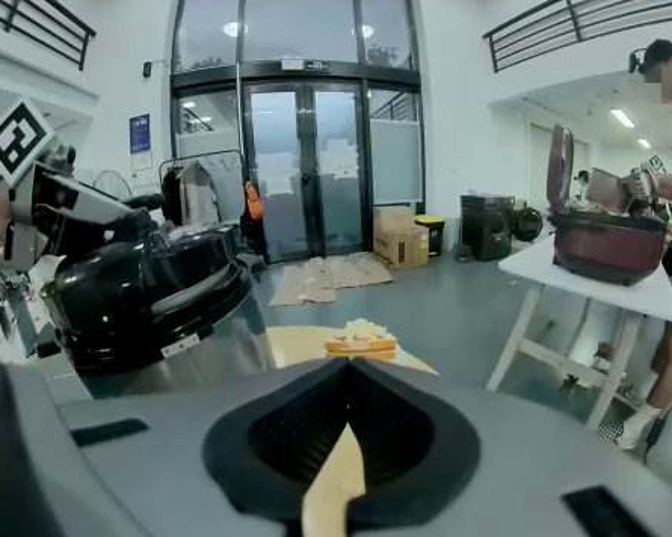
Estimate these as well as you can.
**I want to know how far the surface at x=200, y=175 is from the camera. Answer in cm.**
roughly 229.5 centimeters

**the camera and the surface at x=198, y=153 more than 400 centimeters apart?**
no

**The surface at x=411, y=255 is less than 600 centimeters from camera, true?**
yes

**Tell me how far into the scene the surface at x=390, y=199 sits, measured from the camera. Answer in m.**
roughly 3.285 meters

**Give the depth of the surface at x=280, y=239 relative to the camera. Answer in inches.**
roughly 123.1 inches

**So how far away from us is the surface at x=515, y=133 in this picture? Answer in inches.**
roughly 117.2 inches

